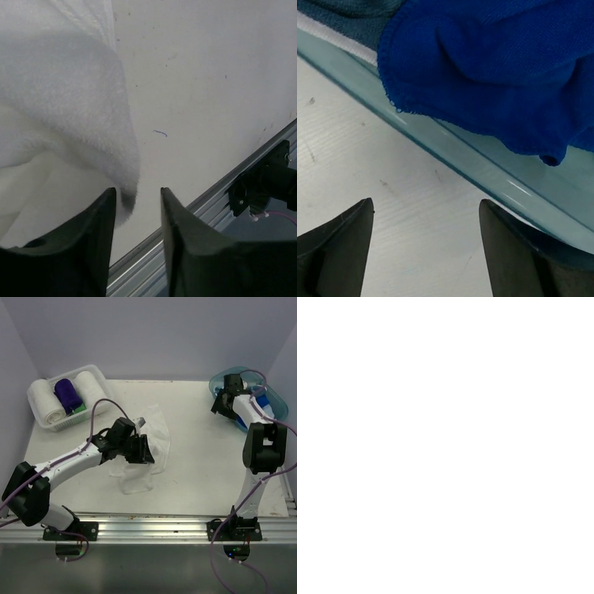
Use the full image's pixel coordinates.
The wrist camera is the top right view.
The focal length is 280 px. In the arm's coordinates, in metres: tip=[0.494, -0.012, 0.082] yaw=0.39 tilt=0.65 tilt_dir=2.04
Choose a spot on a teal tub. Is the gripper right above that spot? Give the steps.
Teal tub: pixel (479, 172)
Going straight down, the gripper lands at: (432, 177)
Gap right in the image: about 0.036 m
Gap up in the image: about 0.004 m
Image right, in the arm's axes = (cos(yaw), sin(yaw)) = (cos(0.39), sin(0.39)) = (0.925, 0.380)
Image up, in the arm's axes = (-sin(yaw), cos(yaw)) = (-0.380, 0.925)
Move = gap right * image right + gap up * image up = 0.036 * (0.925, 0.380) + 0.004 * (-0.380, 0.925) = (0.032, 0.017) m
Goal = tip + move = (0.494, -0.012) + (0.032, 0.017) = (0.526, 0.005) m
Distance to move = sqrt(0.032^2 + 0.017^2) = 0.036 m
Lined up (within 0.02 m)? 0.036 >= 0.02, so no
